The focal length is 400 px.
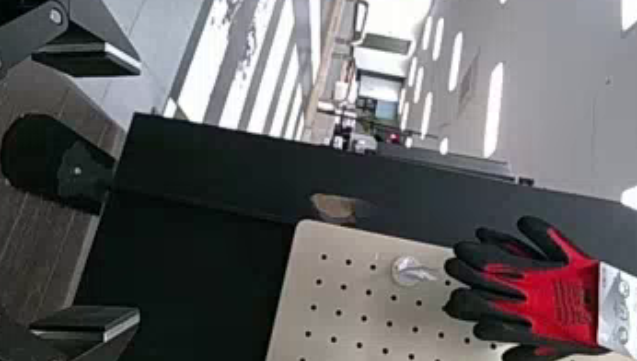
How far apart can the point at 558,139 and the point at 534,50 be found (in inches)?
39.36

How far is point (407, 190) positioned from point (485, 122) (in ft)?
12.279

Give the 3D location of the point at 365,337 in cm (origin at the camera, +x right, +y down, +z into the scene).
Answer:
(5.2, 17.5, 43.5)

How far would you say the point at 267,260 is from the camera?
488mm

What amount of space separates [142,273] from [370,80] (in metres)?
6.934

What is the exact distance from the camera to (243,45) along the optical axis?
3.052 m

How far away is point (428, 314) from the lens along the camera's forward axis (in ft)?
1.448

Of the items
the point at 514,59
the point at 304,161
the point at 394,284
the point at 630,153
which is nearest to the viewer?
the point at 394,284

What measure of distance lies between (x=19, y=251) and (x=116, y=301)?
125 millimetres

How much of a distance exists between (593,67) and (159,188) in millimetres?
2873

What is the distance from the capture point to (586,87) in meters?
2.523

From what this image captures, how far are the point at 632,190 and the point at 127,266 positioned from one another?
7.690 ft

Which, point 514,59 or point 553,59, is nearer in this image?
point 553,59

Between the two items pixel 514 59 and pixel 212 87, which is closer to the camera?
pixel 212 87

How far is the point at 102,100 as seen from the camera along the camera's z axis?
1604 mm

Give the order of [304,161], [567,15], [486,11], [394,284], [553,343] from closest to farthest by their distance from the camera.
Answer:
[553,343] → [394,284] → [304,161] → [567,15] → [486,11]

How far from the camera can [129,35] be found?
169.2 centimetres

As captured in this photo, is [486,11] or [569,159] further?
[486,11]

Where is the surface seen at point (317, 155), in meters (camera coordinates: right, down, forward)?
(-0.001, -0.032, 0.526)

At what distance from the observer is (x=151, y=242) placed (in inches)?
19.65

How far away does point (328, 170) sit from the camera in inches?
20.48

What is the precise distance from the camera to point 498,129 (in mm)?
3551

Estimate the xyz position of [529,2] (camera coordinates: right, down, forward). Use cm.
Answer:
(186.8, -157.7, 354.6)
